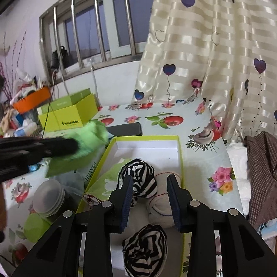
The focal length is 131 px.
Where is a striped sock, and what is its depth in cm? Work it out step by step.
Location: (138, 176)
Endpoints: (123, 165), (151, 198)
Apparent size = sqrt((151 - 123)**2 + (198 - 165)**2) = 43 px
True size ~ 5.7 cm
Distance = focal length * true size / apparent size = 131 * 5.7 / 43 = 17.4 cm
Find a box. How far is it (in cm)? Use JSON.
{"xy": [179, 153], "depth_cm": 25.5}
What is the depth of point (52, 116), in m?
0.440
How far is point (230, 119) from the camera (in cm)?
43.6
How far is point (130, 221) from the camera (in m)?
0.142
